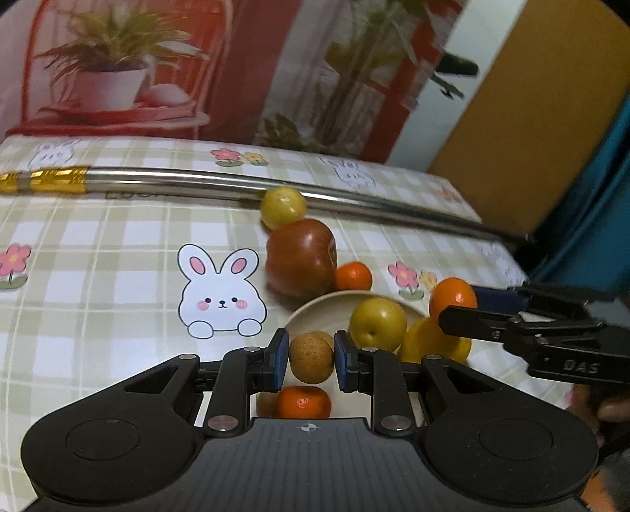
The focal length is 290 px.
Question: At which pixel can you see a yellow plum, and how far away, in cm?
Answer: x=377, y=323, 21.3 centimeters

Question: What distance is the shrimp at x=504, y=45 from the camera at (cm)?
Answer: No shrimp in view, so I can't say.

Question: Can you see the small mandarin? (yes/no)
Answer: Yes

Question: Where in the image do you see a small brown fruit, and how far from the camera (in cm)?
Answer: x=310, y=357, 14.1 centimeters

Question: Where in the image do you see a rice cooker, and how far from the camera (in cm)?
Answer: I can't find the rice cooker in this picture.

Question: Where in the image do you see a yellow fruit, and how far from the camera (in cm)?
Answer: x=283, y=207, 28.3 centimeters

